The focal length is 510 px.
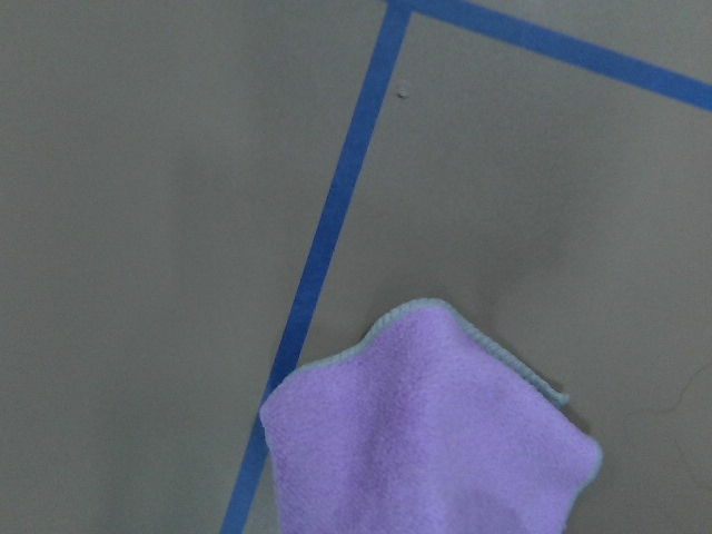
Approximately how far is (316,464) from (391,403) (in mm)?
42

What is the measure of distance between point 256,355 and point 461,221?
10.8 cm

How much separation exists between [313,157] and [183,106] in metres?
0.058

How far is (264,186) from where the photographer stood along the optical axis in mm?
219

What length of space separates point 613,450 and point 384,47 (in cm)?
20.6

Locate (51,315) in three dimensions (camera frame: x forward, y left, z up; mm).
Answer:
(228, 136, -22)

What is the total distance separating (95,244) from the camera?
223 millimetres

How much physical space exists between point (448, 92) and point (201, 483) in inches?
8.14

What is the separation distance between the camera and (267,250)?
0.223 metres

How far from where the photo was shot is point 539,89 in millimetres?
212

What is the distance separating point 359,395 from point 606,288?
117 mm

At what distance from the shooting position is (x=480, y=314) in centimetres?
22.7

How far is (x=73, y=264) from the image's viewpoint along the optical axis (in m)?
0.225

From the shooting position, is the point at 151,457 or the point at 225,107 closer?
the point at 225,107

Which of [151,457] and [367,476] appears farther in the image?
[151,457]

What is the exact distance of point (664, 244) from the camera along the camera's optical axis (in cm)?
22.1

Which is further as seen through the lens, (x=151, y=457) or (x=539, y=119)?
(x=151, y=457)

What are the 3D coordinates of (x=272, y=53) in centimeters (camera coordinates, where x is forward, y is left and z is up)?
(21.1, 3.5, 8.7)

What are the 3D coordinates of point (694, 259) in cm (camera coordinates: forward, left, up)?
(22.2, -14.6, 0.2)

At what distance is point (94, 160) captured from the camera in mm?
218

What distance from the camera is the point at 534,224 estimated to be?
0.221 meters
